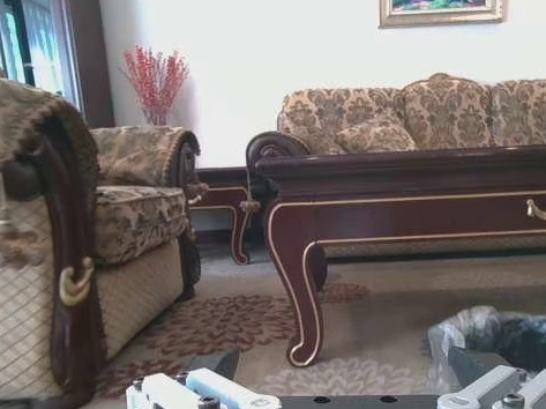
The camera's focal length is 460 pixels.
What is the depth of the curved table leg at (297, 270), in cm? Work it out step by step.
True span ≈ 38.1 cm
Edges: (287, 209), (314, 360)
Span in pixels = √((314 - 287)² + (360 - 209)²) = 153 px
Depth = focal length · true span / span in pixels = 460 · 38.1 / 153 = 114.5 cm
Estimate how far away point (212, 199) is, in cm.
230.8
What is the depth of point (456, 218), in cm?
106.3
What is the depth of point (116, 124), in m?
3.032
